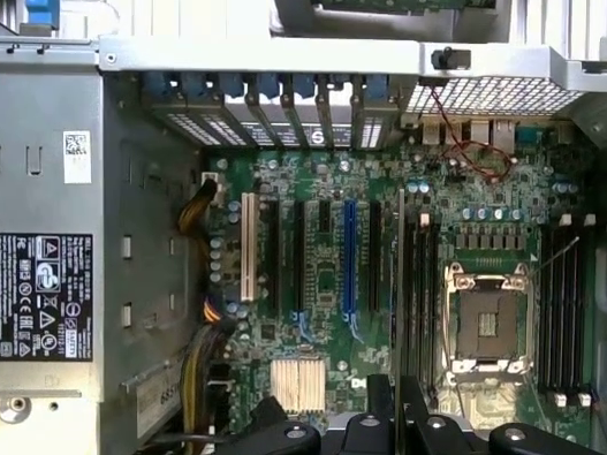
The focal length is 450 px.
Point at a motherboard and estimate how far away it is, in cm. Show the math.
Location: (318, 249)
Opposite edges: (208, 287), (592, 284)
Apparent size = √((592 − 208)² + (287 − 284)²) = 384 px
Actual size ≈ 32.2 cm
Distance from the camera = focal length × actual size / apparent size = 450 × 32.2 / 384 = 37.7 cm
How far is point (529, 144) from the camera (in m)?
0.379
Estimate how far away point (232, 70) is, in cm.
22.3
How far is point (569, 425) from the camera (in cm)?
38.5
